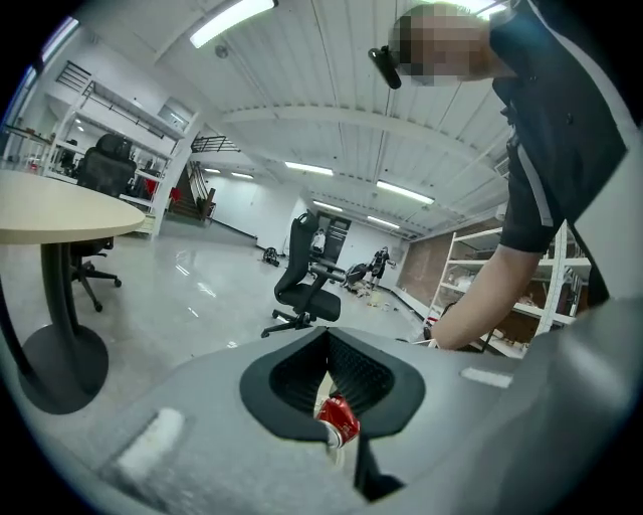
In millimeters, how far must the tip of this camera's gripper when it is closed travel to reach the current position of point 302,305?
1035

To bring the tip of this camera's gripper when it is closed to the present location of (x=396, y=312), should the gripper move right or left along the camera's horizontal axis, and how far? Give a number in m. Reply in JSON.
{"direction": "right", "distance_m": 1.776}

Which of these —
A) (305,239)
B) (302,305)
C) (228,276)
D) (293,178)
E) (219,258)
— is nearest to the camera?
(302,305)

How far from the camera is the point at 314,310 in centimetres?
109.8

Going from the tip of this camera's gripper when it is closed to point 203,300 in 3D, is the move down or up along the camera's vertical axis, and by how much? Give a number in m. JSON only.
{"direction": "down", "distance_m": 0.417}

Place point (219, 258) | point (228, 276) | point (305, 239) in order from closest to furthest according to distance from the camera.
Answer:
point (305, 239) < point (228, 276) < point (219, 258)

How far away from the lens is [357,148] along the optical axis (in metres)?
2.544

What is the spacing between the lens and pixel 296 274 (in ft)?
3.851

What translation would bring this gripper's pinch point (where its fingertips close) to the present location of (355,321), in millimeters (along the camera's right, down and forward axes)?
(483, 1007, 2077)

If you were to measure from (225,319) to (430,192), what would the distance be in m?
4.186

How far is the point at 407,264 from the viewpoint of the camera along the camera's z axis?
17.510 feet

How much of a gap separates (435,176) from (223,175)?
679.5cm

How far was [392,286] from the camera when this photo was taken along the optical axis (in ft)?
17.873

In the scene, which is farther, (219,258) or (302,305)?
(219,258)

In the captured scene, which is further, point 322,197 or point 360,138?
point 322,197

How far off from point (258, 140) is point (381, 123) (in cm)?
304.9

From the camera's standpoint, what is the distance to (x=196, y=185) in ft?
15.595

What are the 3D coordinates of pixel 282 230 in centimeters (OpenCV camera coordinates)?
(-134.6, -72.5, 491.8)

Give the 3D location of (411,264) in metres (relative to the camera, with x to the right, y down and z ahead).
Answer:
(3.355, 0.438, 5.289)

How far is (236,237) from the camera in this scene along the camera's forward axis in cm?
449.5

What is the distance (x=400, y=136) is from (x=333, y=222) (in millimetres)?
3704

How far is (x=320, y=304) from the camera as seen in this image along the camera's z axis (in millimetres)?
1157

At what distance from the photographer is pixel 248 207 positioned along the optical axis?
4968 mm

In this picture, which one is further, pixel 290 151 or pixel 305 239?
pixel 290 151

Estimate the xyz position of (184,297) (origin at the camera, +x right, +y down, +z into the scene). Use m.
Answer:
(-1.313, 0.423, 1.105)

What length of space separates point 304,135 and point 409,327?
14.254 ft

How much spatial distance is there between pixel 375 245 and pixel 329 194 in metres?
2.532
